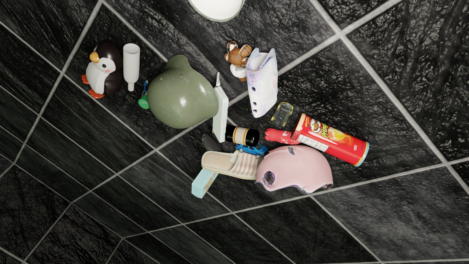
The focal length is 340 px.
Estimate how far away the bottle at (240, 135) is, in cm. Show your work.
Edges: (225, 132), (259, 139)
Actual span ≈ 12.3 cm
Span in pixels = sqrt((259 - 225)^2 + (139 - 132)^2) = 35 px
Depth = focal length * actual span / span in pixels = 340 * 12.3 / 35 = 119.5 cm
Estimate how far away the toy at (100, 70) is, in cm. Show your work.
Edges: (102, 42), (102, 97)
Actual span ≈ 19.0 cm
Span in pixels = 97 - 42 = 55 px
Depth = focal length * actual span / span in pixels = 340 * 19.0 / 55 = 117.5 cm
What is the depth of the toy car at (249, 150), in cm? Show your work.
Edges: (236, 144), (265, 154)
Actual span ≈ 11.1 cm
Span in pixels = sqrt((265 - 236)^2 + (154 - 144)^2) = 31 px
Depth = focal length * actual span / span in pixels = 340 * 11.1 / 31 = 121.7 cm
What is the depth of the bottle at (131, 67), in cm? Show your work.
Edges: (131, 43), (131, 91)
Actual span ≈ 16.6 cm
Span in pixels = 91 - 43 = 48 px
Depth = focal length * actual span / span in pixels = 340 * 16.6 / 48 = 117.6 cm
